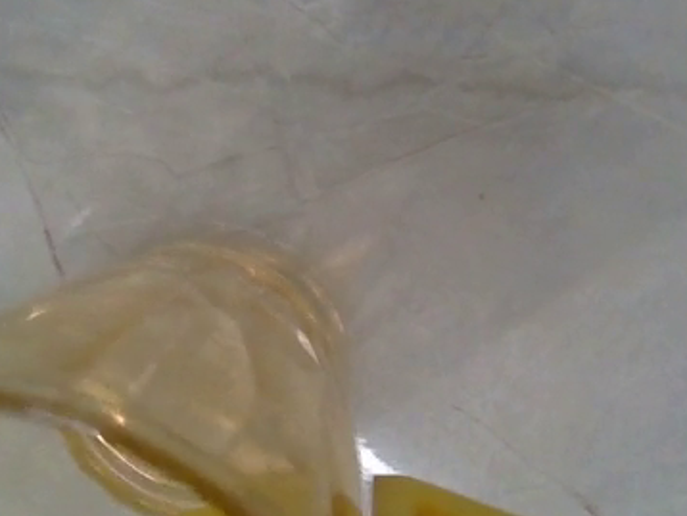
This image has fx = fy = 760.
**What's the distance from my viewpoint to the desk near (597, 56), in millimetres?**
Approximately 121 millimetres.

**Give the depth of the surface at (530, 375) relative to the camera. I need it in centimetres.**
Approximately 14 centimetres.

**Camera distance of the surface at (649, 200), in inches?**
Approximately 5 inches.

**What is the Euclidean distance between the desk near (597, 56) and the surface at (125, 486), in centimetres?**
Approximately 12 centimetres.

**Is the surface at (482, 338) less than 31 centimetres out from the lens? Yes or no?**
Yes.

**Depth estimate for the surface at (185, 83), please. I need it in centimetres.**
Approximately 13 centimetres.

